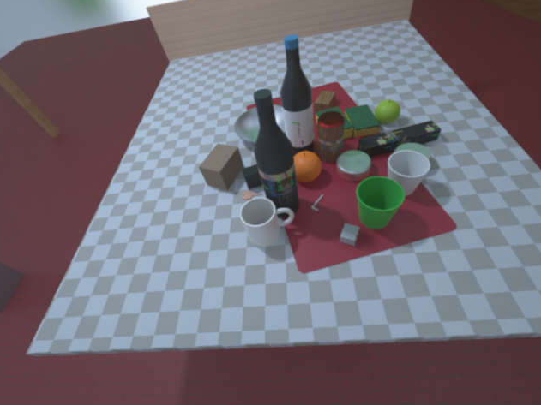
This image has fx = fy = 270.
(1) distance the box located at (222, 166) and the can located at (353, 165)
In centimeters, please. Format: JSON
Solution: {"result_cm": 33.0}
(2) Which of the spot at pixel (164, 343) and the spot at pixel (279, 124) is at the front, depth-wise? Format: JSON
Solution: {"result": "spot at pixel (164, 343)"}
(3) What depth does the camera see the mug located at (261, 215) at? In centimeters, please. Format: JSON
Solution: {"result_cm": 63.4}
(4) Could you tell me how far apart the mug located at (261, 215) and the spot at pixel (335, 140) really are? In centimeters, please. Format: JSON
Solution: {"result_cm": 26.5}
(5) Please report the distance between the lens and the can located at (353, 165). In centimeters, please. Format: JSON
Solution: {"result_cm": 66.7}
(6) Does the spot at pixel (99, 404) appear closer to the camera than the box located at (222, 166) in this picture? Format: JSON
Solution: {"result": false}
